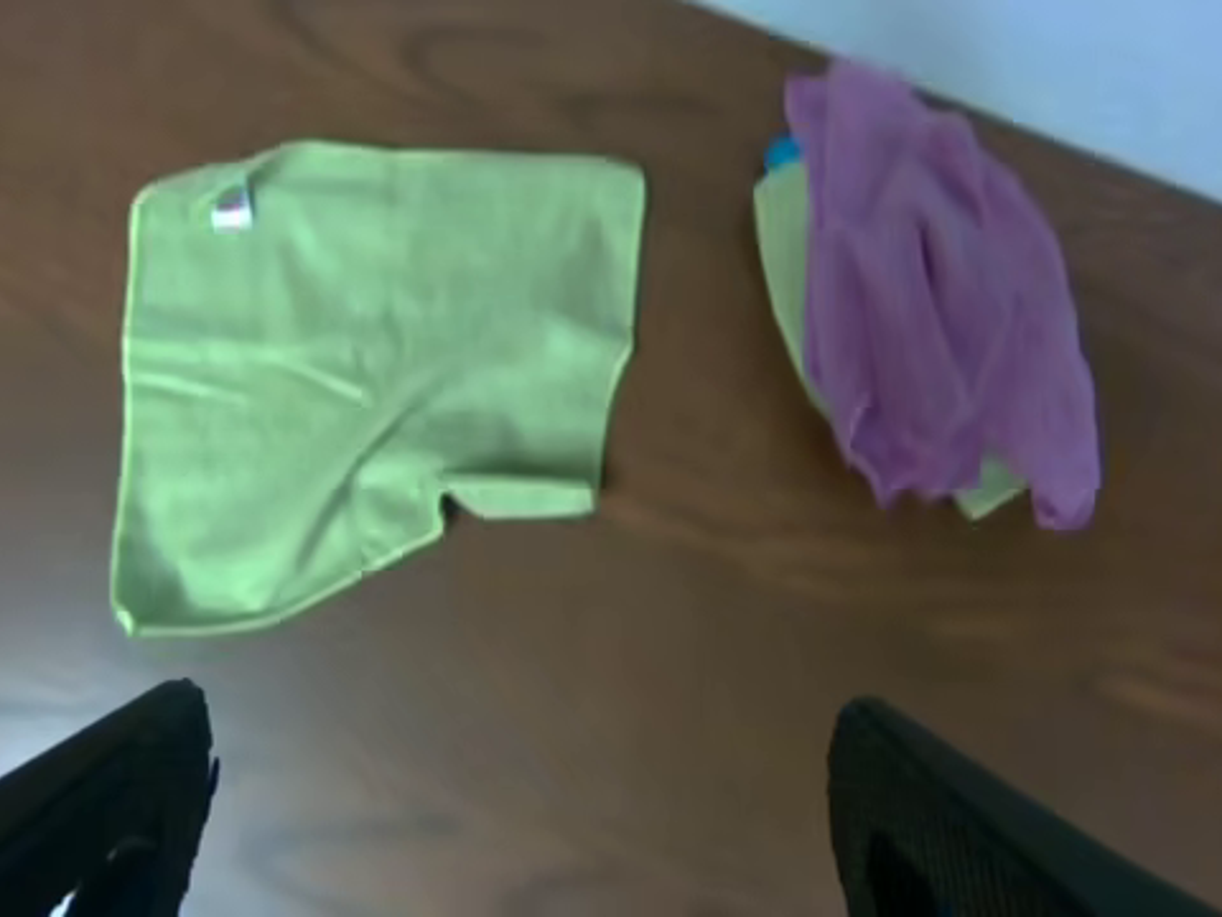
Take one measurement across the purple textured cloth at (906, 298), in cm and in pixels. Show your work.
Physical span ≈ 14.6 cm
Endpoints: (804, 306), (1066, 286)
Span in the image = sqrt((1066 - 804)^2 + (306 - 286)^2) = 263 px
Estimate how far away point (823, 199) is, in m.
0.456
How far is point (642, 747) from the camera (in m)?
0.458
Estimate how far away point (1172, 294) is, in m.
0.548
